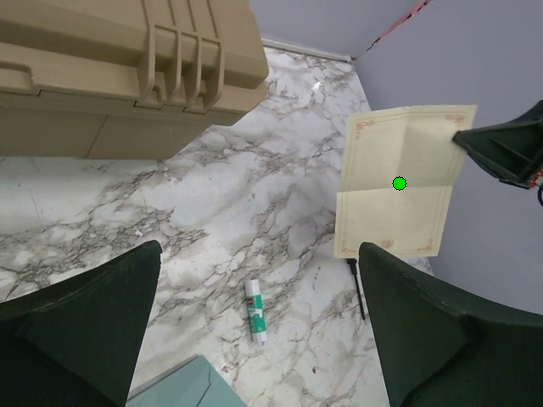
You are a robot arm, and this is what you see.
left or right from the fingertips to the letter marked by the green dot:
Right
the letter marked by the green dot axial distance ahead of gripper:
19.5 centimetres
